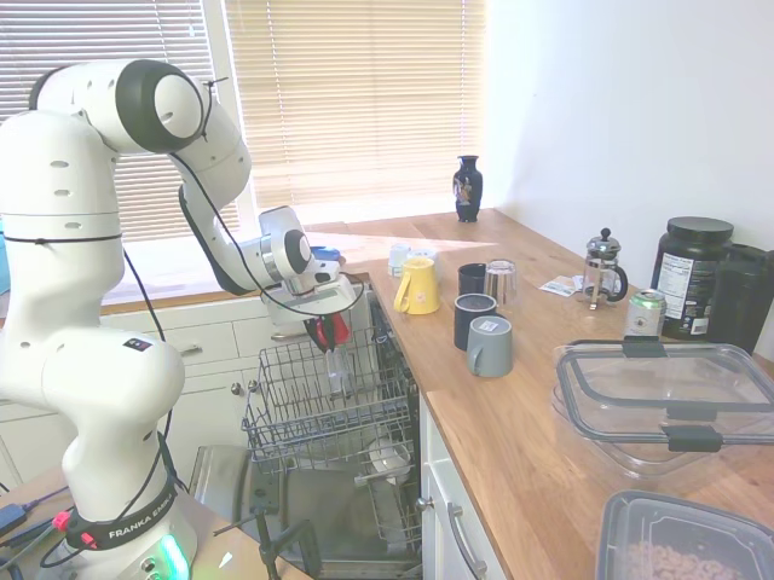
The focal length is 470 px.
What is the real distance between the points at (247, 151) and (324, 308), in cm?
41.4
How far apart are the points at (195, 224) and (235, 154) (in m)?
0.16
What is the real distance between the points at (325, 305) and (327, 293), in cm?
2.9
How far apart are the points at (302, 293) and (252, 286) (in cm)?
13.4
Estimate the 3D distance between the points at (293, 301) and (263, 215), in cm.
20.7
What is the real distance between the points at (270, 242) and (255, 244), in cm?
3.0
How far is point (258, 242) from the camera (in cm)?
89.5
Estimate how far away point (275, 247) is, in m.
0.88
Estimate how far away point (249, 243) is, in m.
0.90
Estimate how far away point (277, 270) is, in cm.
89.0
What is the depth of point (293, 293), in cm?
103.3
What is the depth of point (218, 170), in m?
0.70
